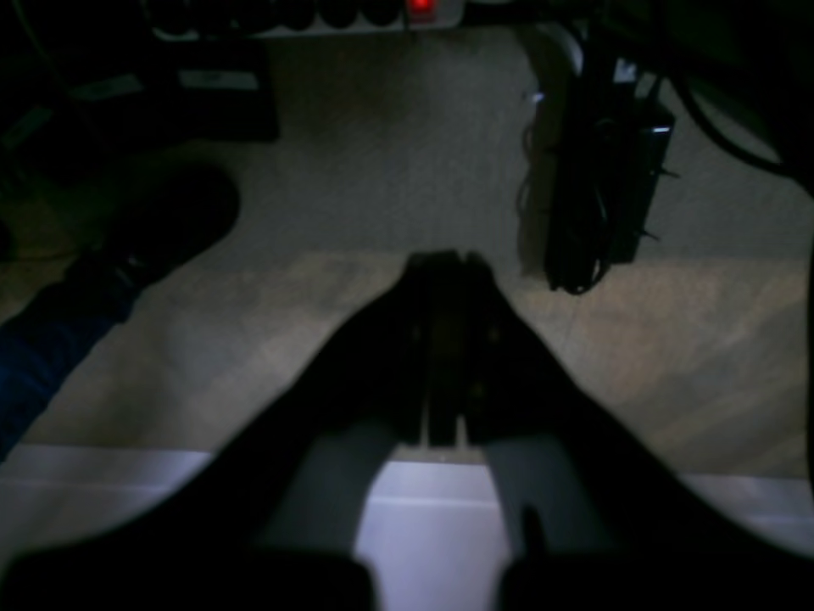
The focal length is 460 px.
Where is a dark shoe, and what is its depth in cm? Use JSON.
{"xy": [169, 232], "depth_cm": 74.3}
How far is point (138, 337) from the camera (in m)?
1.000
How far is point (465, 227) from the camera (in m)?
0.795
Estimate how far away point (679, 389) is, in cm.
103.5
